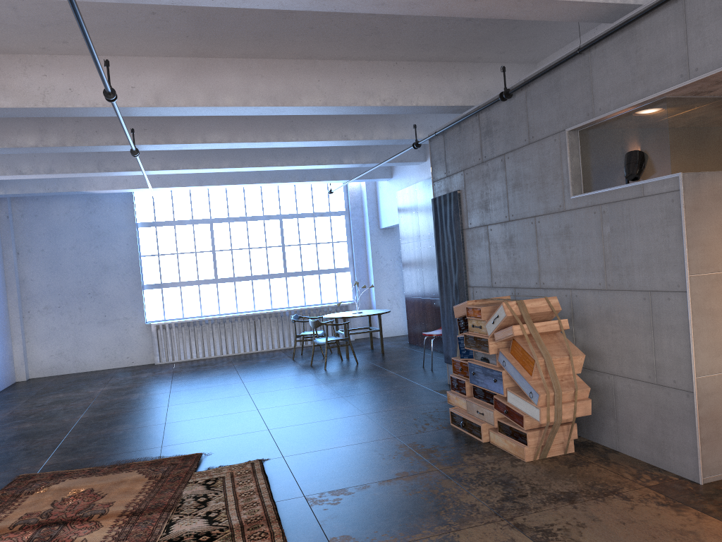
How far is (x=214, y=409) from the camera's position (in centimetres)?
810

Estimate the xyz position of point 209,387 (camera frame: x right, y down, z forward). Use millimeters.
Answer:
(-2803, 1608, 9809)

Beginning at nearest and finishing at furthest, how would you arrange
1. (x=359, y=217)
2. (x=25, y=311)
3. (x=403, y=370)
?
(x=403, y=370) < (x=25, y=311) < (x=359, y=217)

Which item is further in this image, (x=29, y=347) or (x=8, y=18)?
(x=29, y=347)

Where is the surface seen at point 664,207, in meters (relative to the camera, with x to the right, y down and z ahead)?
(1.95, -0.55, 4.40)

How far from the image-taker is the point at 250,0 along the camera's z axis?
4.04 metres

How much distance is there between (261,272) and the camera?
46.0ft

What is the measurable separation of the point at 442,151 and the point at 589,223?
3146mm

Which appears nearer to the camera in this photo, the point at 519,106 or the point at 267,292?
the point at 519,106

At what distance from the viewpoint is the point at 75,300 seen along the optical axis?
41.9 ft

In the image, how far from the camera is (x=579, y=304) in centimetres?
546

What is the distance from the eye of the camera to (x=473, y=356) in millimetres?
6029

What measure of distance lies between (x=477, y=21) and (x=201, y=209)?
29.7 ft

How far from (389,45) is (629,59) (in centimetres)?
275

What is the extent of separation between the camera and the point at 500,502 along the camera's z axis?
14.1 ft

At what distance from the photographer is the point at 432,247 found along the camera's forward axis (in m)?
11.3

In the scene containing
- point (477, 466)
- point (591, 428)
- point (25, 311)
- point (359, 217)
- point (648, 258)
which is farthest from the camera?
point (359, 217)

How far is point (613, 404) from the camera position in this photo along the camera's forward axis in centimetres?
514

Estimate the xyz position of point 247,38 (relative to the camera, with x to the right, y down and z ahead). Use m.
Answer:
(-1.35, -2.37, 6.01)

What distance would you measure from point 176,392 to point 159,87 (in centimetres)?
501

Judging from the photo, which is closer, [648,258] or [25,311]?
[648,258]

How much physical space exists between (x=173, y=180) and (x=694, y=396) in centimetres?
1010

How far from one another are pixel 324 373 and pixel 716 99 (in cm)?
711
